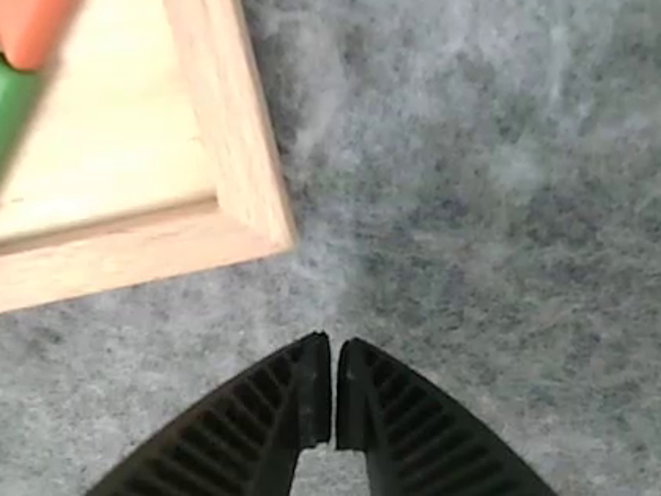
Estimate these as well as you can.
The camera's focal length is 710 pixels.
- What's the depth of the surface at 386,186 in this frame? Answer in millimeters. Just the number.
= 127
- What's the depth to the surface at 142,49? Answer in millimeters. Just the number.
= 120
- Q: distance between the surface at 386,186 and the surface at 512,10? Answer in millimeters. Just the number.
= 36
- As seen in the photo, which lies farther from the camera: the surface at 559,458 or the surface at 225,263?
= surface at 559,458
